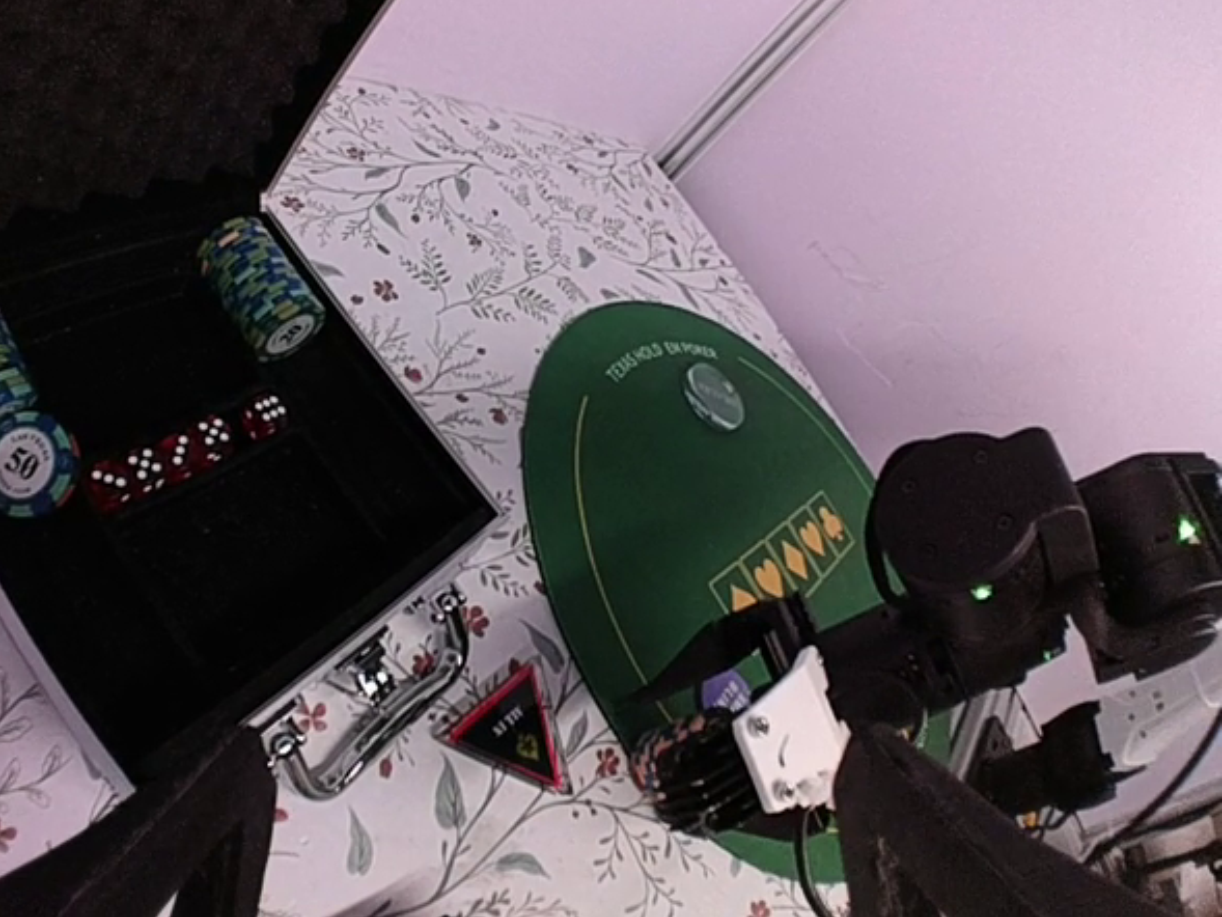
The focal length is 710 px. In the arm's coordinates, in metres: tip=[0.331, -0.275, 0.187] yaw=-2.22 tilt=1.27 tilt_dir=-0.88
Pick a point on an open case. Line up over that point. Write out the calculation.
Open case: at (206, 548)
Where the gripper would land: (250, 846)
Gap right in the image ≈ -0.043 m
Gap up in the image ≈ 0.104 m
Image right, in the arm's axes = (cos(yaw), sin(yaw)) = (cos(-2.22), sin(-2.22)) = (-0.605, -0.797)
Image up, in the arm's axes = (-sin(yaw), cos(yaw)) = (0.797, -0.605)
Move = gap right * image right + gap up * image up = -0.043 * (-0.605, -0.797) + 0.104 * (0.797, -0.605) = (0.109, -0.029) m
Goal = tip + move = (0.331, -0.275) + (0.109, -0.029) = (0.440, -0.304) m
Distance to move = sqrt(0.109^2 + (-0.029)^2) = 0.113 m
Already lined up (within 0.02 m)? 0.113 >= 0.02, so no
